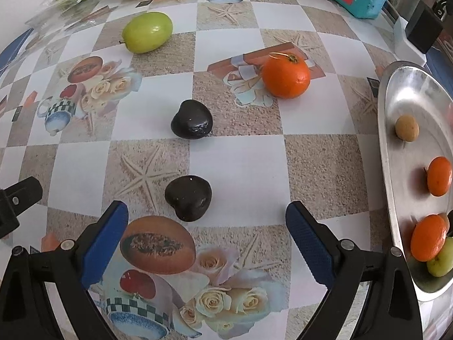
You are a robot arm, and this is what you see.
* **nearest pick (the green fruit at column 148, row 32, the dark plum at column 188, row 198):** dark plum
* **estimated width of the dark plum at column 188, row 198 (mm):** 25
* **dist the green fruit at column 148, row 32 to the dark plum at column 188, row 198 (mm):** 146
